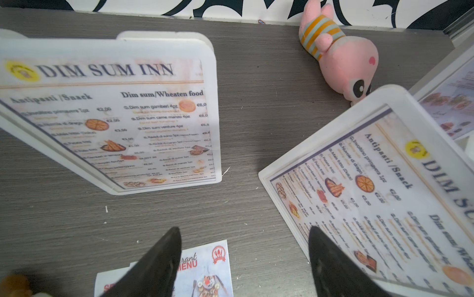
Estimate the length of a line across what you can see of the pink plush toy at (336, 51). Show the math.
Real size ~ 18.4 cm
Edge pixels: (301, 19), (370, 82)
Size in pixels = sqrt((370 - 301)**2 + (82 - 19)**2) = 93 px
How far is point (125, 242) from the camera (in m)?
0.240
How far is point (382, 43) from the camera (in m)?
0.445
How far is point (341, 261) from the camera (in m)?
0.069
